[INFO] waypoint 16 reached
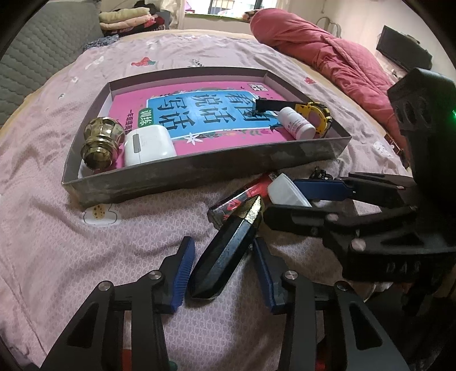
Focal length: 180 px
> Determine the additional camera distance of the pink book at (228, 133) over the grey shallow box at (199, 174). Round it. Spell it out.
four centimetres
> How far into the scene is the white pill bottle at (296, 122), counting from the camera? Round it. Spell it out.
seventeen centimetres
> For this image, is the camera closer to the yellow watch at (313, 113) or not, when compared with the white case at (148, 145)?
no
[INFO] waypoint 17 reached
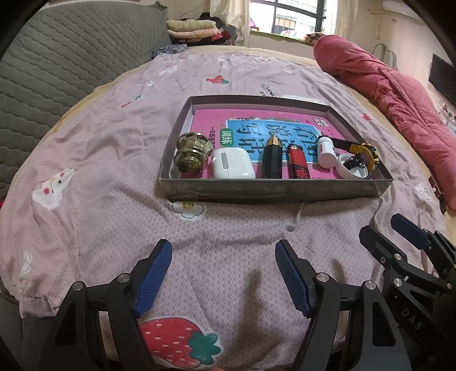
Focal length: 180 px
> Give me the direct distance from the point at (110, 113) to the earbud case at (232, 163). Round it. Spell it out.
thirty-four centimetres
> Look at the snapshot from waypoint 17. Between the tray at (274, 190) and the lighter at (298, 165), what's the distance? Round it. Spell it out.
six centimetres
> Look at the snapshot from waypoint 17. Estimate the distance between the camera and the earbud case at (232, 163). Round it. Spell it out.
eighteen centimetres
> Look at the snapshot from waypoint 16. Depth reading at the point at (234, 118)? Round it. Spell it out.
twenty centimetres
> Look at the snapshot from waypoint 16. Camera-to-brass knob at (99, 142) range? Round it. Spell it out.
eleven centimetres
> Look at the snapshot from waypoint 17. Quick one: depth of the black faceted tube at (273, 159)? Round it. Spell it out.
eighteen centimetres
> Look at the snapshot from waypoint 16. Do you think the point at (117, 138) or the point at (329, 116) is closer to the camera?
the point at (117, 138)
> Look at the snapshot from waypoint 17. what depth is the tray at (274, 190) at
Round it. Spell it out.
seventeen centimetres
